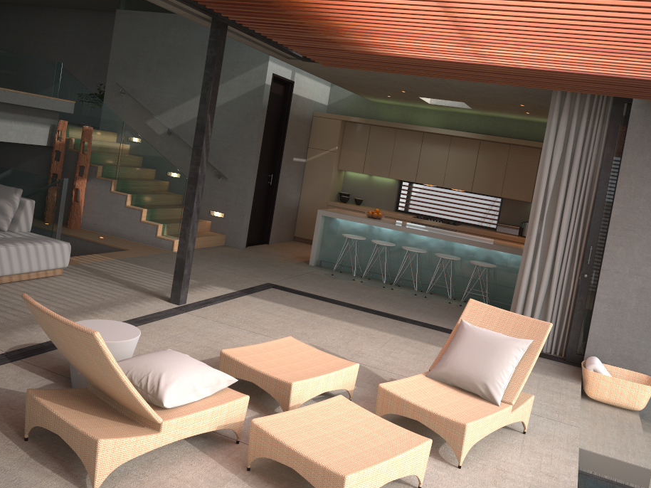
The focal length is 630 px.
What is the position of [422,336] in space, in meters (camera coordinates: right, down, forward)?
(1.06, 1.01, 6.97)

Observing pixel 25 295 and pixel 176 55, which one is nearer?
pixel 25 295

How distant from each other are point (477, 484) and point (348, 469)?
1.10 meters

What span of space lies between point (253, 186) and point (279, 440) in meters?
7.48

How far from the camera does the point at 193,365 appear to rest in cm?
380

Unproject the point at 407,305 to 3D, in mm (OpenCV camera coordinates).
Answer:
(1071, 799, 8307)

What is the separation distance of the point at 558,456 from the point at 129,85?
9.55 metres

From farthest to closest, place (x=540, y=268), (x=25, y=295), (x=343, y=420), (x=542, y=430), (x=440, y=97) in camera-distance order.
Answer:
(x=440, y=97) > (x=540, y=268) > (x=542, y=430) > (x=343, y=420) > (x=25, y=295)

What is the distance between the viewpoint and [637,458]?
5038 millimetres

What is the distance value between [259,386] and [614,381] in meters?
3.63

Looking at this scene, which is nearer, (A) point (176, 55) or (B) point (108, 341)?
(B) point (108, 341)

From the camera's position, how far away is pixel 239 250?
1041cm

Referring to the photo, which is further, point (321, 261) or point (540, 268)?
point (321, 261)

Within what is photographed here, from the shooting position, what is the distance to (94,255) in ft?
27.0

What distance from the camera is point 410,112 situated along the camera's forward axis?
39.3ft

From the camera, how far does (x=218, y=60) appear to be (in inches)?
246

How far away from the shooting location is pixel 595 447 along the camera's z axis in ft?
16.8

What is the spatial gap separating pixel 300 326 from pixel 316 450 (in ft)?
10.7

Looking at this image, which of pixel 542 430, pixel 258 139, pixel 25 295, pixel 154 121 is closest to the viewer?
pixel 25 295

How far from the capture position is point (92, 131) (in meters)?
9.72

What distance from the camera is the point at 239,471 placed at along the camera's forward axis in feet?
11.7

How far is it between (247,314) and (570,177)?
3795mm

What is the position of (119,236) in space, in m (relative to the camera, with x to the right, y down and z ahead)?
(-3.18, -0.12, 9.74)
